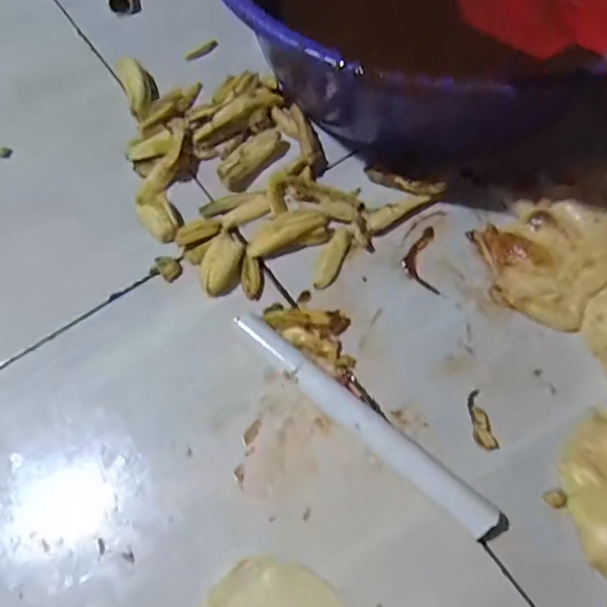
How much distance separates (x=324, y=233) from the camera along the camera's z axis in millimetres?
466

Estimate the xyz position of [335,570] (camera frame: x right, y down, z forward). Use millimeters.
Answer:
(22, 183, 371)

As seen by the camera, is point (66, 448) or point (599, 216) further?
point (599, 216)

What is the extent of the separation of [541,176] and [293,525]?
0.364 meters

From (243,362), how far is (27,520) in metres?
0.191

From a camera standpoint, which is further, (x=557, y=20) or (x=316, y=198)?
(x=316, y=198)

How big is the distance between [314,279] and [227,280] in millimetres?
73

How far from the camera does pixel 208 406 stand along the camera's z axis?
1.389 ft

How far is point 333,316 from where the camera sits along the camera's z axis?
17.30 inches

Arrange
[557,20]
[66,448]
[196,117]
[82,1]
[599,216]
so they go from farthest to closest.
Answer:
[82,1]
[196,117]
[599,216]
[66,448]
[557,20]

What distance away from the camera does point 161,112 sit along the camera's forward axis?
0.527m

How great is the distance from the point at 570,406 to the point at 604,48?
0.820 feet

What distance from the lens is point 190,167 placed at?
51.9 cm

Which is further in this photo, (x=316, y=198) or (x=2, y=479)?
(x=316, y=198)

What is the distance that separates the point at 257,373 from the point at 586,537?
0.262 m

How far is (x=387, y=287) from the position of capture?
46.3cm

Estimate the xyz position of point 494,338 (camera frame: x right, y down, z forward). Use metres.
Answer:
(0.157, 0.028, 0.444)

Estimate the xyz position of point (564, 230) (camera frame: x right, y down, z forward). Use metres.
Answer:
(0.219, -0.061, 0.455)

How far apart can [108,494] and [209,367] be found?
0.118 metres

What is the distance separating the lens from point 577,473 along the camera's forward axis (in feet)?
1.259

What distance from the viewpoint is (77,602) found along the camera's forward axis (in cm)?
36.5

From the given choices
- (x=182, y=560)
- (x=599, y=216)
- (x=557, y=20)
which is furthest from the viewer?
(x=599, y=216)

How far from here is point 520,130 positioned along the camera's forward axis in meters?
0.480
